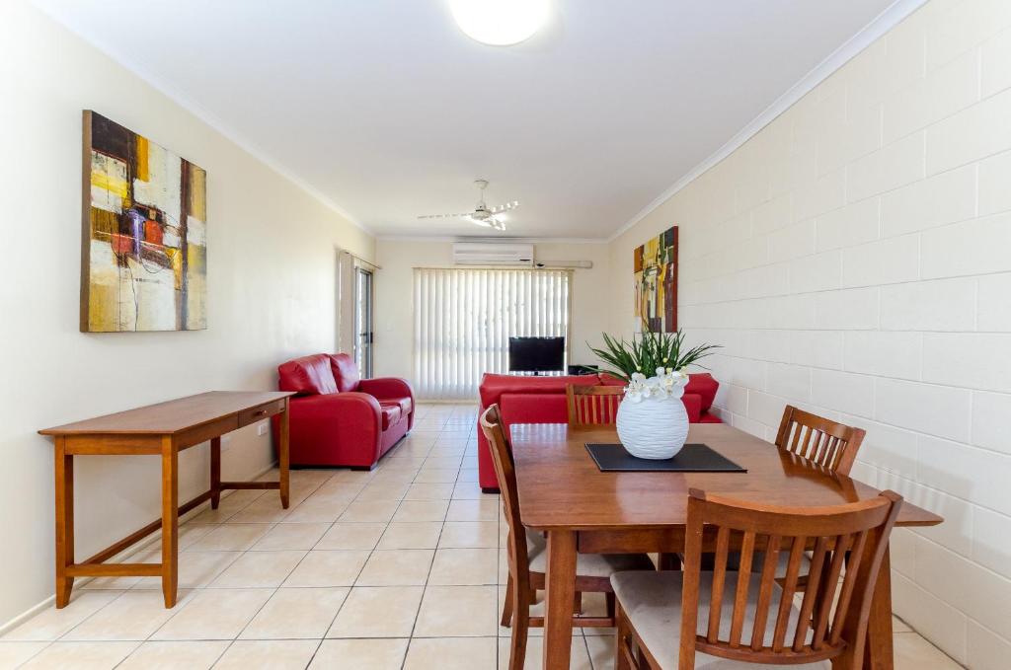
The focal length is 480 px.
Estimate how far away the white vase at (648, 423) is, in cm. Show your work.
Endpoints: (616, 427), (689, 427)
Physical span ≈ 25.6 cm
Span in pixels = 689 - 616 = 73 px
Distance from the camera = focal length · physical span / span in pixels = 480 · 25.6 / 73 = 168.3 cm
